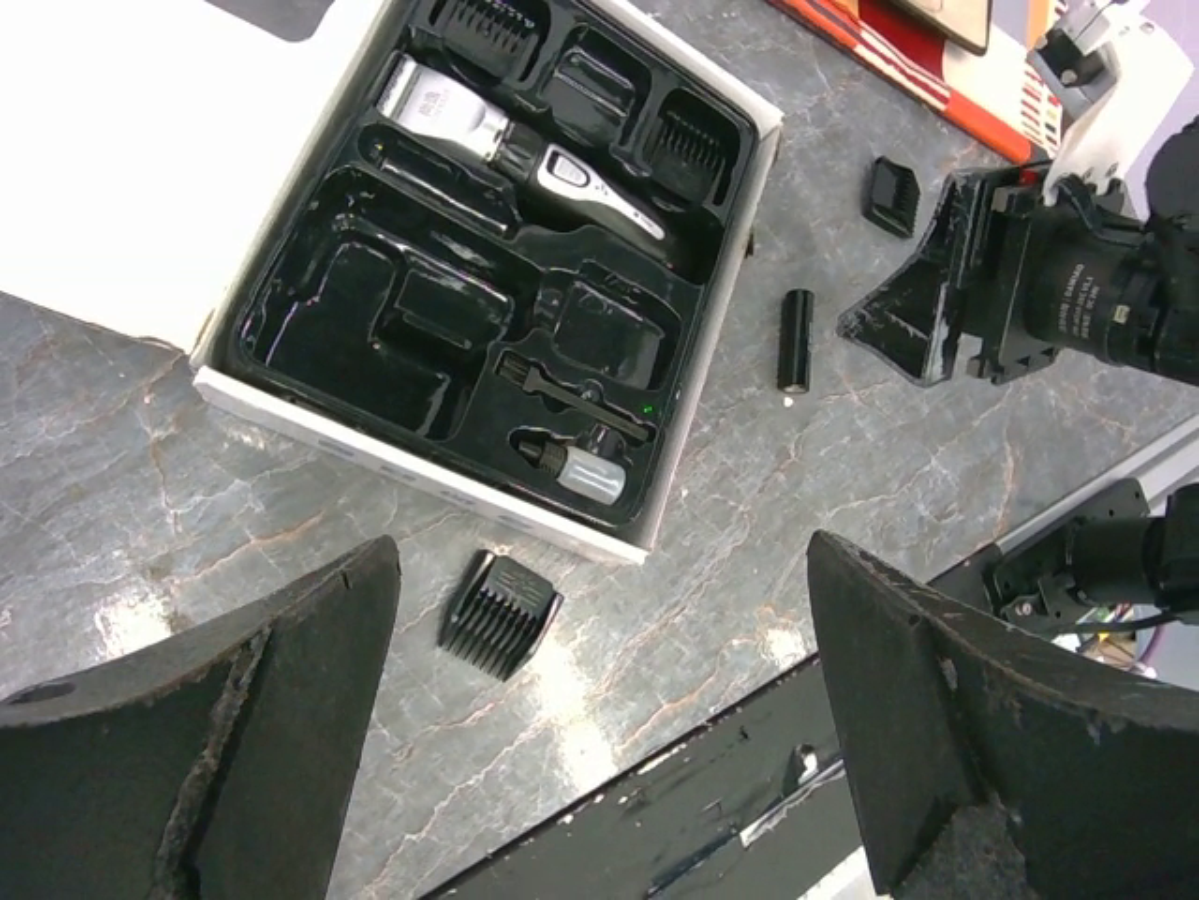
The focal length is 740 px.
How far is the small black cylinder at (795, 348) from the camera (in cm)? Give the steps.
Real size ≈ 6.8 cm
Edge pixels: (793, 393), (798, 290)
Apparent size = √((798 − 793)² + (393 − 290)²) = 103 px
Distance = focal length × real size ÷ apparent size = 740 × 6.8 ÷ 103 = 48.9 cm
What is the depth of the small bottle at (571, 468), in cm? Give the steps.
Real size ≈ 5.4 cm
Edge pixels: (518, 445), (623, 490)
Apparent size = √((623 − 518)² + (490 − 445)²) = 114 px
Distance = focal length × real size ÷ apparent size = 740 × 5.4 ÷ 114 = 35.1 cm
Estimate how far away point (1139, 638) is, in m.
0.577
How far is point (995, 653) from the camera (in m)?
0.084
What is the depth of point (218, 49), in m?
0.300
